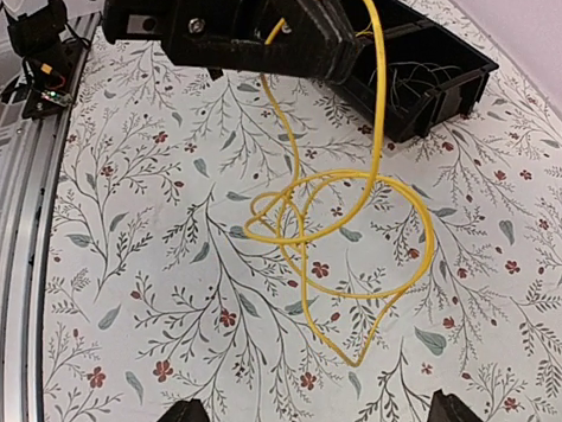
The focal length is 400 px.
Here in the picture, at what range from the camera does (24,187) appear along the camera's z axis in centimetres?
43.5

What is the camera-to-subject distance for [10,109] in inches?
20.68

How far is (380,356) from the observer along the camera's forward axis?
0.32 metres

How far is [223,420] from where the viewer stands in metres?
0.29

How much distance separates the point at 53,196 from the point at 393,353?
15.92 inches

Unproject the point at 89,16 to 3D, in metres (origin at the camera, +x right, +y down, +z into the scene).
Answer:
(-0.394, -0.391, 0.694)

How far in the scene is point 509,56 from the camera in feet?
2.05

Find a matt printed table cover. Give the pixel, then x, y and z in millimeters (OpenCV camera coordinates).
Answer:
(167, 286), at (-106, 70, 363)

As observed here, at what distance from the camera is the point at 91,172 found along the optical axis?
0.45 m

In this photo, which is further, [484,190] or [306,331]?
[484,190]

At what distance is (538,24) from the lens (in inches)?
20.84

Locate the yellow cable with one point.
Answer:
(381, 72)

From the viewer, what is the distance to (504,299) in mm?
345

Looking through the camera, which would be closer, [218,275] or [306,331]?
[306,331]

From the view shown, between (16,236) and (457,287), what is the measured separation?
475 millimetres

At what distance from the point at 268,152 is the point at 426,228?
0.19 meters

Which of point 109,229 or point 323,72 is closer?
point 323,72

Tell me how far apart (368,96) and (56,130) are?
0.41 metres

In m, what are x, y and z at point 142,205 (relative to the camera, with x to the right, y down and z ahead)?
(-0.148, -0.006, 0.417)
